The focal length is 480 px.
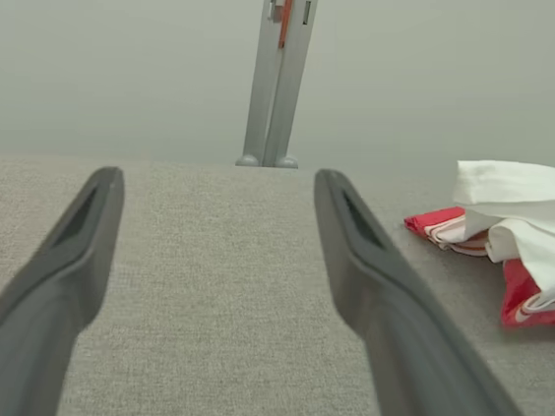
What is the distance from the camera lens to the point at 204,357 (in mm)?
271

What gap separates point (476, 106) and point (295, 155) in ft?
1.04

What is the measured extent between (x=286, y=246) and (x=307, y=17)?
1.557ft

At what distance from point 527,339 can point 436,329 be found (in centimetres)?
29.8

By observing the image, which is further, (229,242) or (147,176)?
(147,176)

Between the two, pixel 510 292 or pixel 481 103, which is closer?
pixel 510 292

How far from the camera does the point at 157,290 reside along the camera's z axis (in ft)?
1.00

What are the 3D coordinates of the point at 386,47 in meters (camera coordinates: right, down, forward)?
(0.172, -0.256, 0.773)

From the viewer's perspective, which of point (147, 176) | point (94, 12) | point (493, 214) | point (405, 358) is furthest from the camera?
point (94, 12)

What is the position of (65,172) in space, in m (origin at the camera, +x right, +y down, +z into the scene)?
(-0.195, -0.032, 0.420)

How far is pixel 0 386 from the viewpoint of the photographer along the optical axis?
60 mm

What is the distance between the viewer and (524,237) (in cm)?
30.4

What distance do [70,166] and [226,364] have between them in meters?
0.27

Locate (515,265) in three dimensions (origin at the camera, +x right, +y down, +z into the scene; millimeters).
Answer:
(148, 35, 330)

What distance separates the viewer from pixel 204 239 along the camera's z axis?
1.182 feet

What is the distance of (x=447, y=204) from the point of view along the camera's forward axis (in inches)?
19.17

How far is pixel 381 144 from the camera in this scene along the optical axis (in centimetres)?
86.3

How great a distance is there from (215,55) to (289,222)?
1.361 feet

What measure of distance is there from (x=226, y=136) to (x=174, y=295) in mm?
519

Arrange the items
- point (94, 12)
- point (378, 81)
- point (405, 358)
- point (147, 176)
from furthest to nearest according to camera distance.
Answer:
point (378, 81) > point (94, 12) > point (147, 176) > point (405, 358)

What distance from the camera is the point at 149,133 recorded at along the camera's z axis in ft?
2.50

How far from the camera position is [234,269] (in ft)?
1.10

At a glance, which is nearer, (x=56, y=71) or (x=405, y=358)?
(x=405, y=358)
